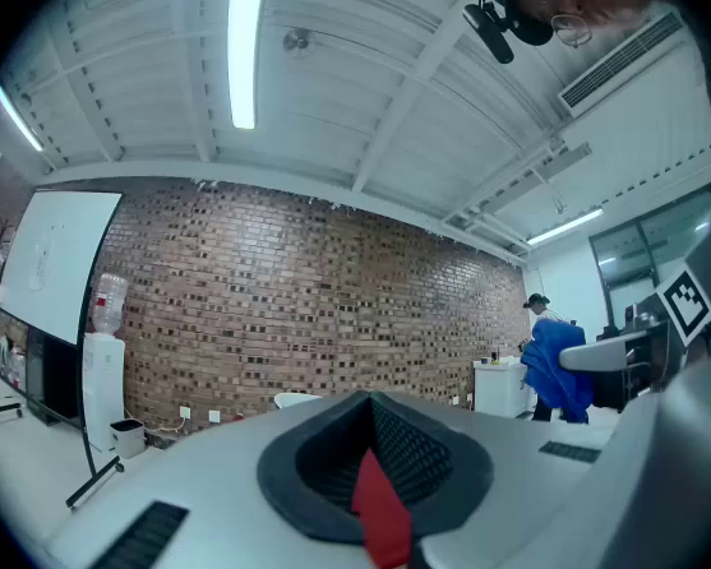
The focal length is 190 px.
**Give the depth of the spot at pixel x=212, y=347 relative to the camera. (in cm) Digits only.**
137.1

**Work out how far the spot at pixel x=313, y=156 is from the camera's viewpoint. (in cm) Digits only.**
206.2

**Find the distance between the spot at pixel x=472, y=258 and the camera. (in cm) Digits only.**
282.6

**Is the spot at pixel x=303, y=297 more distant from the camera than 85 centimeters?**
Yes.

